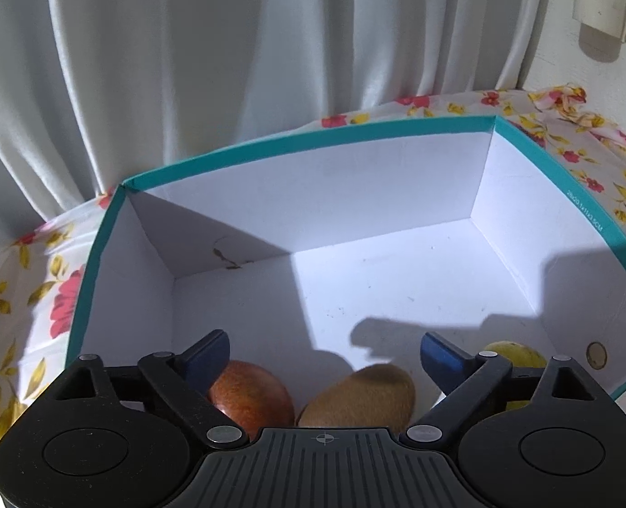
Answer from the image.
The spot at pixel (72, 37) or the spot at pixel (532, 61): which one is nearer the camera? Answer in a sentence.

The spot at pixel (72, 37) is nearer the lens.

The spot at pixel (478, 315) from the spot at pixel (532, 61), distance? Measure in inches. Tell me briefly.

approx 22.7 inches

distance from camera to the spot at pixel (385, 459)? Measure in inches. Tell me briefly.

2.1 inches.

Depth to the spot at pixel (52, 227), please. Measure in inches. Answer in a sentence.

The spot at pixel (52, 227) sits about 13.6 inches away.

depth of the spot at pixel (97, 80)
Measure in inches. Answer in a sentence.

It's about 10.4 inches away.

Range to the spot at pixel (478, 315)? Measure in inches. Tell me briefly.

9.2 inches, roughly.

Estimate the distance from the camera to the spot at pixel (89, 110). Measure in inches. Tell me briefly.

11.0 inches, roughly.

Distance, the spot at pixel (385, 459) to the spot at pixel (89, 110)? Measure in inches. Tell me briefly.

approx 15.3 inches

